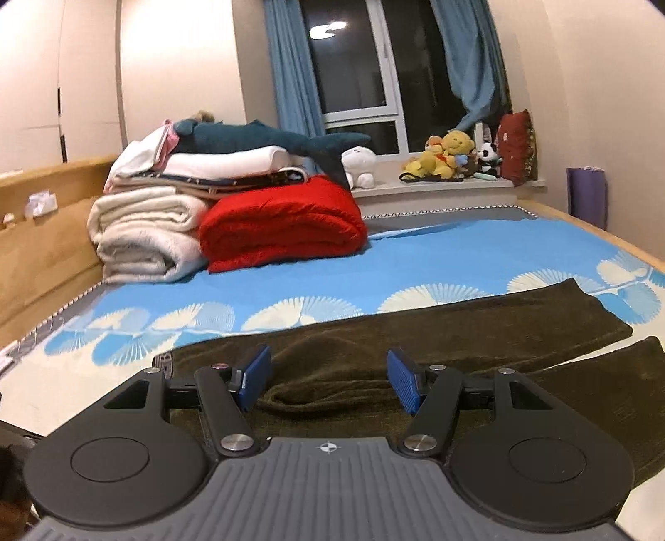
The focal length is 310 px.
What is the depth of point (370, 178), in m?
1.497
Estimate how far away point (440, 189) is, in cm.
142.8
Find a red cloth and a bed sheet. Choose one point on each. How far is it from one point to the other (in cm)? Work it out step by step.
Red cloth: at (312, 218), depth ≈ 97.4 cm
Bed sheet: at (444, 264), depth ≈ 84.3 cm
Difference in the image plane ≈ 40.5 cm
Depth difference = 97.4 - 84.3 = 13.1 cm
Distance = √(difference in the image plane² + depth difference²) = √(40.5² + 13.1²) = 42.6 cm
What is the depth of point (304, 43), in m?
1.773
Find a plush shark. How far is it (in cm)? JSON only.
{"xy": [199, 137], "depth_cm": 113.7}
